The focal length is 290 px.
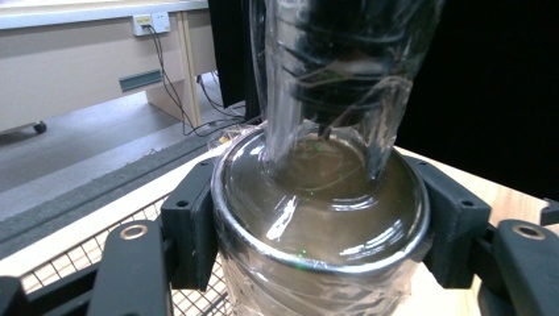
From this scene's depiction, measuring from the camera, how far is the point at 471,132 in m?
0.907

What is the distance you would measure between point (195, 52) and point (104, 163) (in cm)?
77.2

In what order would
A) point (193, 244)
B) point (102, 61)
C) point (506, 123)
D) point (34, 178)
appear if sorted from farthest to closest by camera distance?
point (34, 178)
point (102, 61)
point (506, 123)
point (193, 244)

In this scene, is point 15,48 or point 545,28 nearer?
point 545,28

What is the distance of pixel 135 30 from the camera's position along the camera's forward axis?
1299mm

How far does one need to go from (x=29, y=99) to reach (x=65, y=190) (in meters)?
0.427

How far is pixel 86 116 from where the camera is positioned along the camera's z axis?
187.8 cm

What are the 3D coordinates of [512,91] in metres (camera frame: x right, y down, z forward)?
(0.656, -0.189, 0.802)

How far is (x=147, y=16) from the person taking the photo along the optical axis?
131.3cm

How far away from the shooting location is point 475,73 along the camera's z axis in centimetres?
84.3

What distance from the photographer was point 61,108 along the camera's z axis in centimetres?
121.6

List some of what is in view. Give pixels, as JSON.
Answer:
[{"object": "bottle", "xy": [317, 198]}]

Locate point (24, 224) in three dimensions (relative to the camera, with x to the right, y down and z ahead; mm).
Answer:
(-1035, 269, 1151)

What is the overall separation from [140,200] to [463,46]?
0.942 m

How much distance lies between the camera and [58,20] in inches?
42.81

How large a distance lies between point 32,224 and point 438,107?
63.25 inches

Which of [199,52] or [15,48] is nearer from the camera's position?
[15,48]

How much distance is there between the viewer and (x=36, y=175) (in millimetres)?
1388
